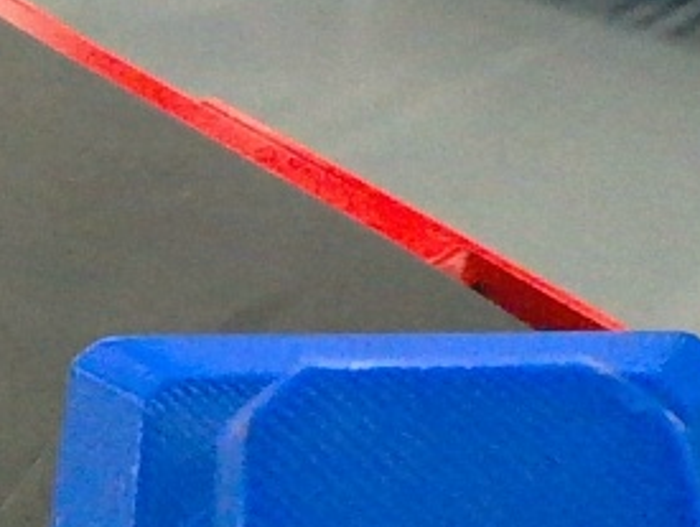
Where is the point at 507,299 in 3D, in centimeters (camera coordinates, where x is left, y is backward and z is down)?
(-8.2, -55.1, 1.8)

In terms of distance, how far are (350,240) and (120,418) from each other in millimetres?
490

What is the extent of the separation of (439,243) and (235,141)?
0.520 feet

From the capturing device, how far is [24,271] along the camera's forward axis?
52.1 centimetres

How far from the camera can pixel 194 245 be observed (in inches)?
21.51

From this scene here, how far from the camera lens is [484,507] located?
0.07 meters

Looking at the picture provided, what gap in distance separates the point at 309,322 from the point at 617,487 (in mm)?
434

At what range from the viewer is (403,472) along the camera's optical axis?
2.66 inches

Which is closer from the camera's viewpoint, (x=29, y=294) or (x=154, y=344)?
(x=154, y=344)

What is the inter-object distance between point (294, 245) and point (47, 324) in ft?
0.45

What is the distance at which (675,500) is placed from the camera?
0.07m

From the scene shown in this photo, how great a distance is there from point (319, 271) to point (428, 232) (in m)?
0.07

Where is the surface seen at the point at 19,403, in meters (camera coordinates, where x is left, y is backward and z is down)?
(0.144, -0.443, 0.061)

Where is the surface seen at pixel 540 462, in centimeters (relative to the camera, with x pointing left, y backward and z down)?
(-1.2, -6.9, 1.3)

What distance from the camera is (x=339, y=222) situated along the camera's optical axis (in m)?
0.57

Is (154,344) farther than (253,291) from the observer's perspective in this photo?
No

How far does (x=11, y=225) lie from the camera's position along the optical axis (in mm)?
554

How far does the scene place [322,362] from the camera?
69 millimetres

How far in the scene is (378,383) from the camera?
0.07m
